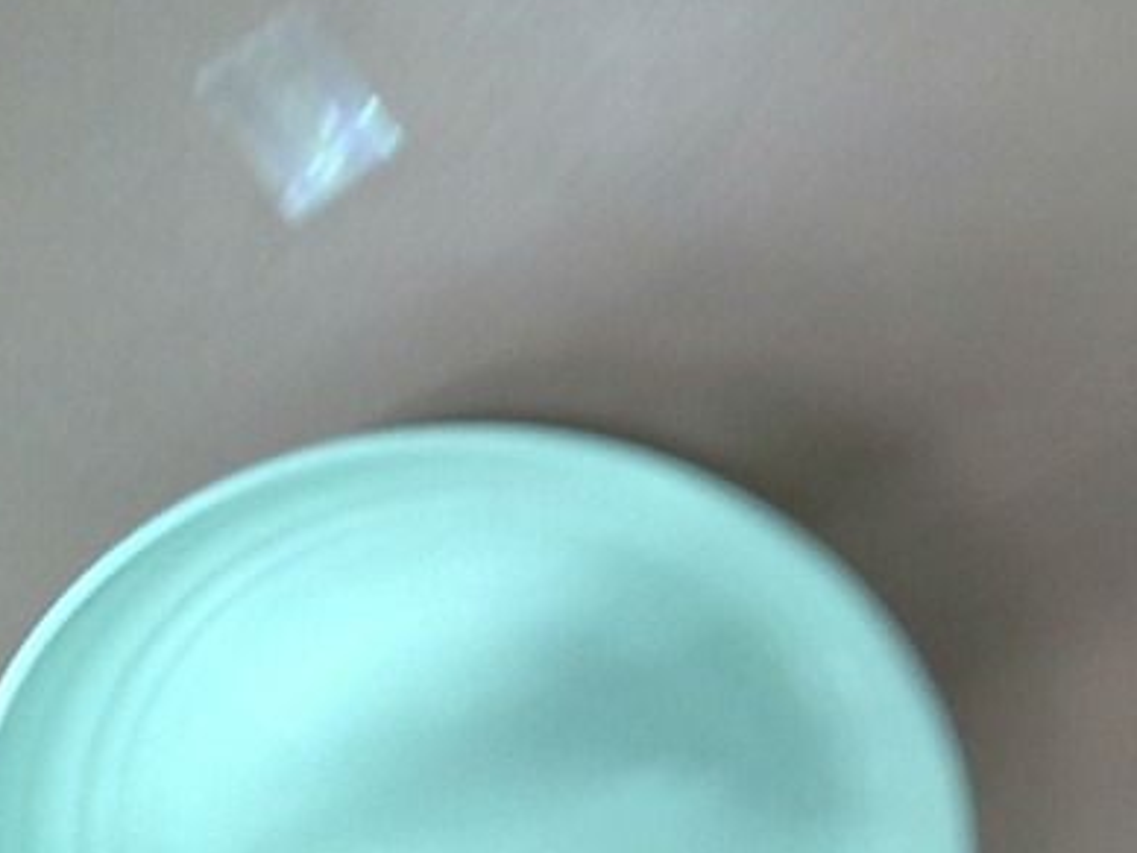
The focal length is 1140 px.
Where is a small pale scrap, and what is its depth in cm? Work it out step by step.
Pixel: (309, 124)
Edge pixels: (244, 151), (356, 71)
Span in the image = √((356 − 244)² + (151 − 71)²) = 138 px
Actual span ≈ 2.6 cm
Depth = focal length × actual span ÷ span in the image = 1140 × 2.6 ÷ 138 = 21.5 cm
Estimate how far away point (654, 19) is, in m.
0.210
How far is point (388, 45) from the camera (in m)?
0.207
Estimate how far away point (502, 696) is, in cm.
23.7
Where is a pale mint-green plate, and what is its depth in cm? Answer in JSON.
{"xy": [408, 681], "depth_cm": 23.4}
